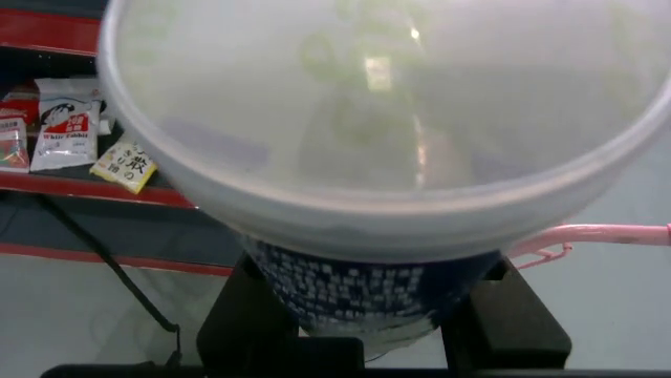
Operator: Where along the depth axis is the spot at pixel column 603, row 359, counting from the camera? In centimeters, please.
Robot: 116.1
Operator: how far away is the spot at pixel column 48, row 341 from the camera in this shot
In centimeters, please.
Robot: 101.1
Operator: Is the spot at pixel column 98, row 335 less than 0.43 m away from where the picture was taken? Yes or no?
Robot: No
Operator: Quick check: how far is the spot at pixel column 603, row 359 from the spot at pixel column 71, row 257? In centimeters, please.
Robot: 177.0
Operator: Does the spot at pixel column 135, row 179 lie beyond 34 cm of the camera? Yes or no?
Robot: Yes
